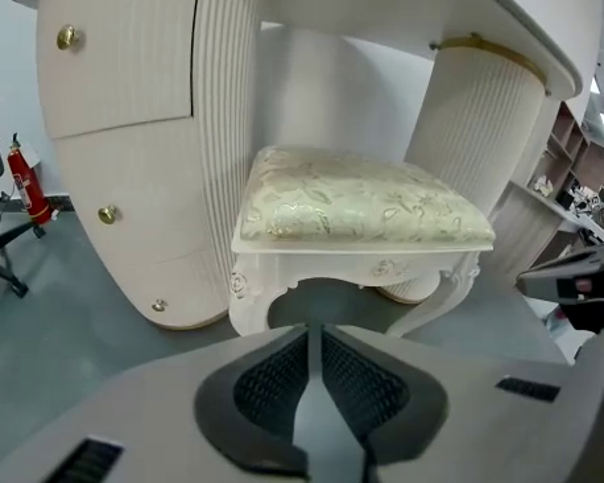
Input: At which pixel can you see a stool, and how far away, in centimetres? Answer n/a if you can't see it.
Output: (360,211), 17.2 cm
